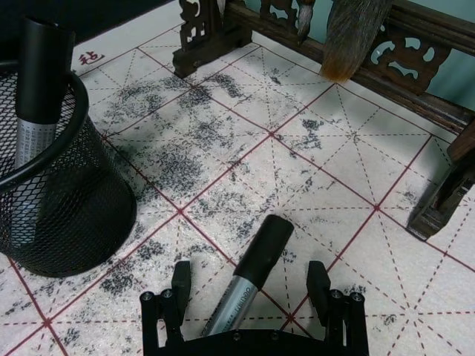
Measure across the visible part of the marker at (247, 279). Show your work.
Physical size ≈ 1.8 cm
Endpoints: (234, 272), (261, 287)
Apparent size = √((261 - 234)² + (287 - 272)²) = 31 px
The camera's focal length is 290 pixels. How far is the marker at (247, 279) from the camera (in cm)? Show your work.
Distance = focal length × physical size / apparent size = 290 × 1.8 / 31 = 16.8 cm
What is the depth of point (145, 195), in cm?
21.5
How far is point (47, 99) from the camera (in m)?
0.137
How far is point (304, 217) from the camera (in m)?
0.204
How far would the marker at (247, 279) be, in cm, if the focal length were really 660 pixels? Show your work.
Distance = focal length × physical size / apparent size = 660 × 1.8 / 31 = 38.3 cm
